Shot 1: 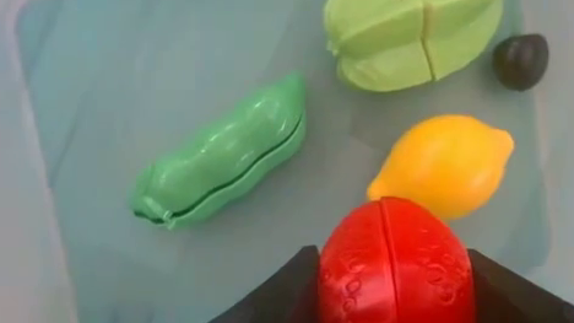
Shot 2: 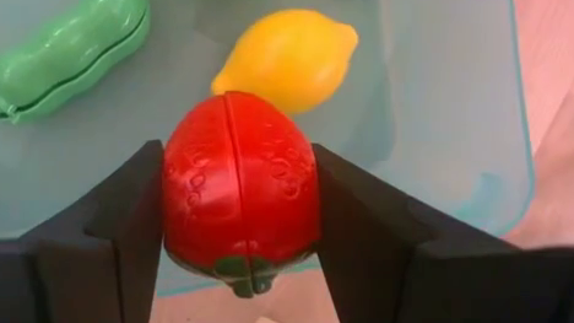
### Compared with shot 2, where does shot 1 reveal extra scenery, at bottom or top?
top

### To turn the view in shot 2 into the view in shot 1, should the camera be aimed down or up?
up

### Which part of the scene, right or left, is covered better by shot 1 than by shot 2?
left

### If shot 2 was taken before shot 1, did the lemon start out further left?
yes

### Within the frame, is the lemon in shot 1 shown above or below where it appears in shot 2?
below

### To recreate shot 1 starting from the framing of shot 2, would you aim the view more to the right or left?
left

